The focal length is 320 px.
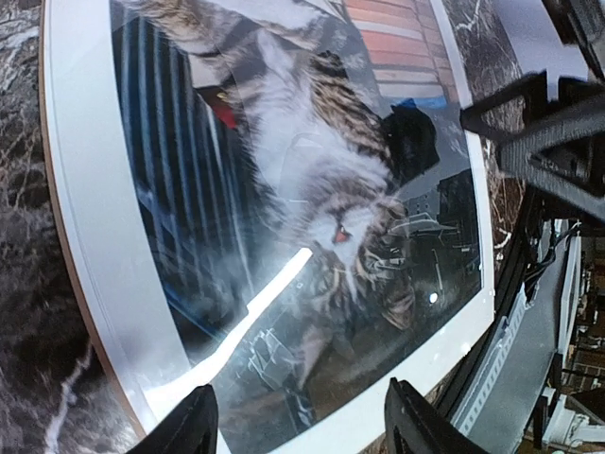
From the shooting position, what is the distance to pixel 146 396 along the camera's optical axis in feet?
0.365

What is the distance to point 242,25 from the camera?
13.0 cm

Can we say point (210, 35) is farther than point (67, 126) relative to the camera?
Yes

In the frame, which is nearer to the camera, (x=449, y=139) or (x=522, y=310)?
(x=449, y=139)

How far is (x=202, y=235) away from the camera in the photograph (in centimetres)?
12.5

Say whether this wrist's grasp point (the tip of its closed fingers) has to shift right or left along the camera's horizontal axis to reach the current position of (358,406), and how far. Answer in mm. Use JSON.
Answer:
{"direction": "right", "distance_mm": 37}

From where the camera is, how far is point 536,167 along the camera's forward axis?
0.424ft

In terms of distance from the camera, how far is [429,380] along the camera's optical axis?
223 millimetres

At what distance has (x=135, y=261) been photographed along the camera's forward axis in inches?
4.35

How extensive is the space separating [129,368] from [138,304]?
27 mm

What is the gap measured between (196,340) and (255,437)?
6.5cm

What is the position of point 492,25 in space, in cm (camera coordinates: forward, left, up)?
(31.8, -26.4, 27.1)

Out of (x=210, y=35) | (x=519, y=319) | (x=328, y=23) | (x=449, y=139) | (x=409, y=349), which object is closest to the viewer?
(x=210, y=35)

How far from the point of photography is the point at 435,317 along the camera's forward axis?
218 mm

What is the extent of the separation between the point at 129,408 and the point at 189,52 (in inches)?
5.90

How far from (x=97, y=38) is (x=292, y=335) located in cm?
15.6

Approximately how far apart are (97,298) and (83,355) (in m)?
0.024

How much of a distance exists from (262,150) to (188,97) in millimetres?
39

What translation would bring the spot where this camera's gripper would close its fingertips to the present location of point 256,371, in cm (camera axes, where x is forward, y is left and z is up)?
(4.7, 2.0, -1.2)

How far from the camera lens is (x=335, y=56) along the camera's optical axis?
0.160 m

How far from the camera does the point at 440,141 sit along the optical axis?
8.58 inches

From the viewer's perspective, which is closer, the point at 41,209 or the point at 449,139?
the point at 41,209

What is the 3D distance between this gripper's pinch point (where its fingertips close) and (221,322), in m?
0.052

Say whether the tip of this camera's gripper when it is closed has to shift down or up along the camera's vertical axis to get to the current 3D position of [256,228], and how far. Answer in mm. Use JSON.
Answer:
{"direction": "up", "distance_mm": 54}

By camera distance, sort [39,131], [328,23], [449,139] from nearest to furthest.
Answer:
[39,131] → [328,23] → [449,139]

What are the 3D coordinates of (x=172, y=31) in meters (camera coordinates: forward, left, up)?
(0.113, 0.051, 0.083)

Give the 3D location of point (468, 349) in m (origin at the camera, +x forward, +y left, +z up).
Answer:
(0.258, -0.162, -0.113)
